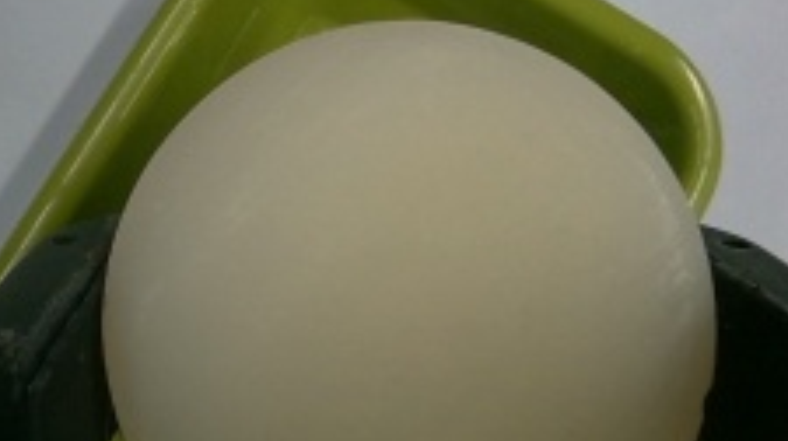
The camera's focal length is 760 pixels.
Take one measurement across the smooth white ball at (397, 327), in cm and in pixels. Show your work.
Actual span ~ 6.3 cm
Opposite edges: (106, 327), (712, 327)
Span in the image = 712 - 106 = 606 px
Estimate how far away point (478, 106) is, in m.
0.074
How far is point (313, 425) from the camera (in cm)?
7.3
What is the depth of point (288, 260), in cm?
7.3
